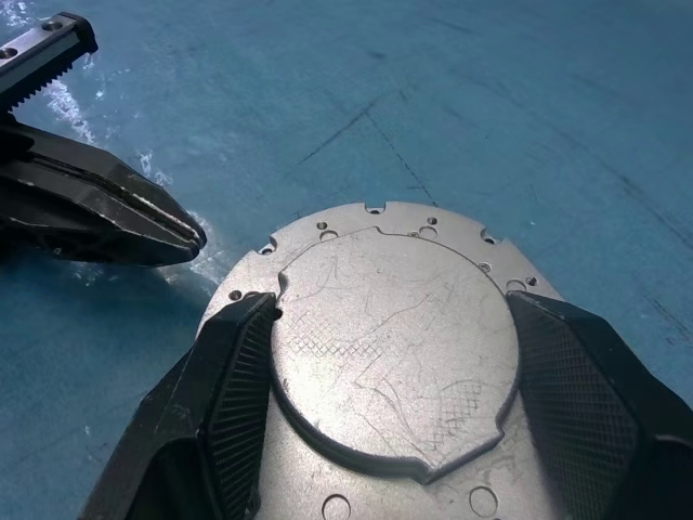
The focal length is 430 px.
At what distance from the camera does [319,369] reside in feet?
0.304

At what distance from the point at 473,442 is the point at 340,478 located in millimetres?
27

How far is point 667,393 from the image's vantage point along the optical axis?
6.5cm

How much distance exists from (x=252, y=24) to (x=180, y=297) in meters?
0.200

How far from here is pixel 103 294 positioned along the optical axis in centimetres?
15.1

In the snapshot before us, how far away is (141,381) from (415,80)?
0.199 metres

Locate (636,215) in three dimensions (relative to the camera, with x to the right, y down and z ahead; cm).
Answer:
(12.6, -2.0, 18.2)

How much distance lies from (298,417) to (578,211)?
155 mm

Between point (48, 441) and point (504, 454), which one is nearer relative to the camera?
point (504, 454)

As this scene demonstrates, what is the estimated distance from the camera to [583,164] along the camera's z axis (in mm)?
200

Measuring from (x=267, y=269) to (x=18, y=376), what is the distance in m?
0.091

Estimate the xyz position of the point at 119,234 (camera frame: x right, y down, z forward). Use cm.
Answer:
(-6.2, -0.8, 11.9)

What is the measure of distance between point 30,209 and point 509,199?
0.573 ft

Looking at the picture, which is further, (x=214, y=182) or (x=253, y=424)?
(x=214, y=182)

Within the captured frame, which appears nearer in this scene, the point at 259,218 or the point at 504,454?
the point at 504,454

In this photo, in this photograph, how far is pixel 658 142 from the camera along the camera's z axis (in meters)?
0.210

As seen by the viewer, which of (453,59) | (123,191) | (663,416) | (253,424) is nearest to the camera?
(663,416)

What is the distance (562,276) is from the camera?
163 mm

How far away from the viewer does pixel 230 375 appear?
0.072m

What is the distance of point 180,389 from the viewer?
0.067m

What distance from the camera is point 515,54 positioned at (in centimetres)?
25.1

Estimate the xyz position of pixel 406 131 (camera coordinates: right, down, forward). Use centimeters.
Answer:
(3.2, -6.4, 21.0)

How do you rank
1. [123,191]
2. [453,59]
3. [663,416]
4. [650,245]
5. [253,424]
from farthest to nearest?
1. [453,59]
2. [650,245]
3. [123,191]
4. [253,424]
5. [663,416]
